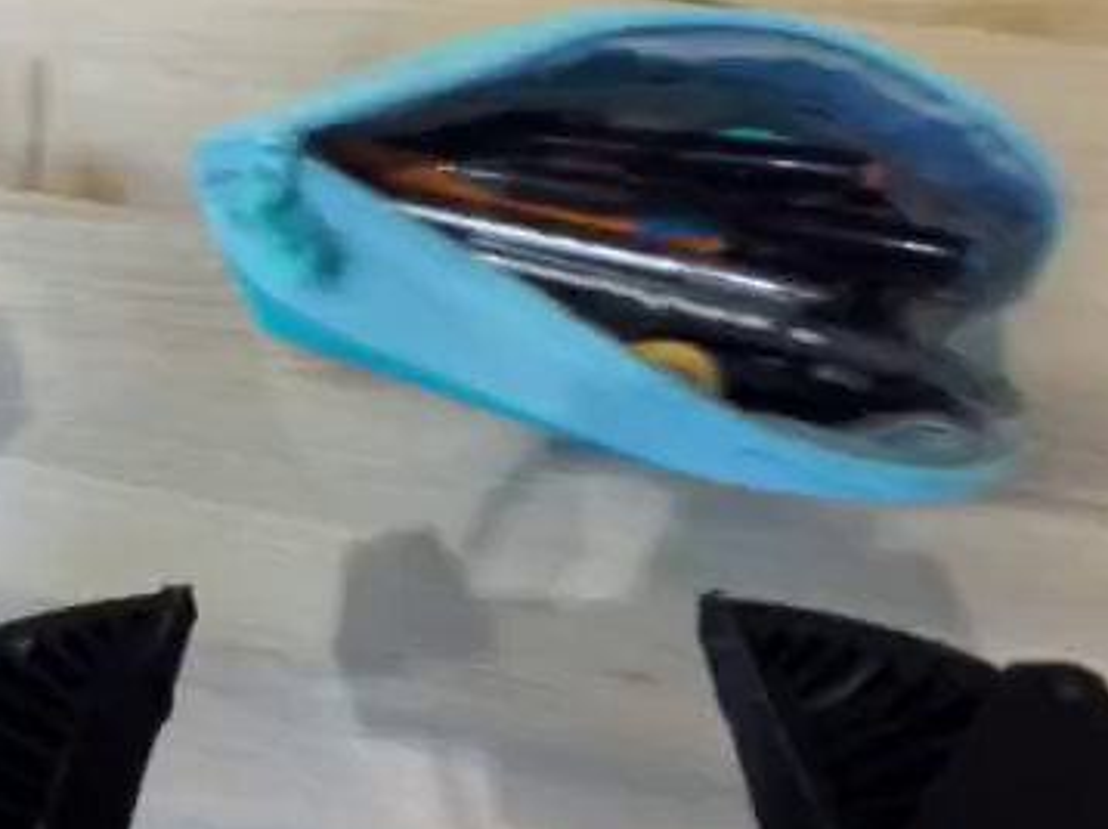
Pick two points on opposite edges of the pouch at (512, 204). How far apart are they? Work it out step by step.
Real size ≈ 21.7 cm
Opposite edges: (203, 146), (1012, 298)
Size in pixels = √((1012 − 203)² + (298 − 146)²) = 823 px
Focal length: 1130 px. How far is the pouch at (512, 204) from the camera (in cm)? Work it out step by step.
Distance = focal length × real size / size in pixels = 1130 × 21.7 / 823 = 29.8 cm
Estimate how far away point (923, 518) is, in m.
0.343
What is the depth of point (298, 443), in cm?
37.5
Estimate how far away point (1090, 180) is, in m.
0.332
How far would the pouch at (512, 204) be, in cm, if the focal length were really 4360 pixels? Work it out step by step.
Distance = focal length × real size / size in pixels = 4360 × 21.7 / 823 = 115.0 cm
